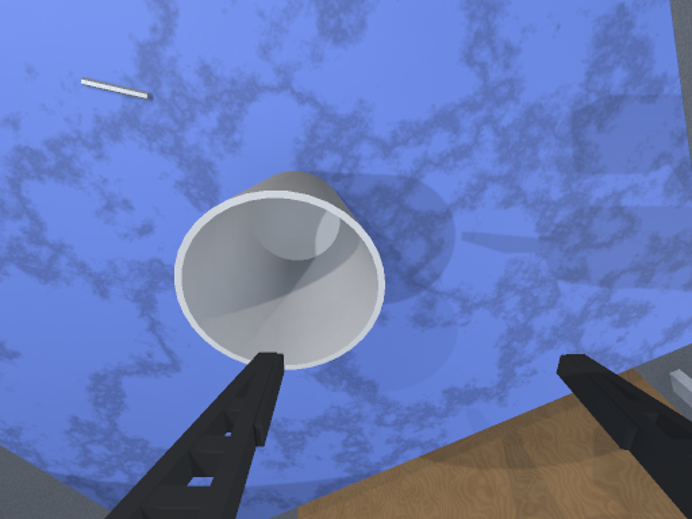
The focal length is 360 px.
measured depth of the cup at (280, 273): 23 cm
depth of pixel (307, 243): 24 cm
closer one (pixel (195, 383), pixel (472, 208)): pixel (472, 208)
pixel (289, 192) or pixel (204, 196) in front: pixel (289, 192)
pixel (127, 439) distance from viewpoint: 33 cm
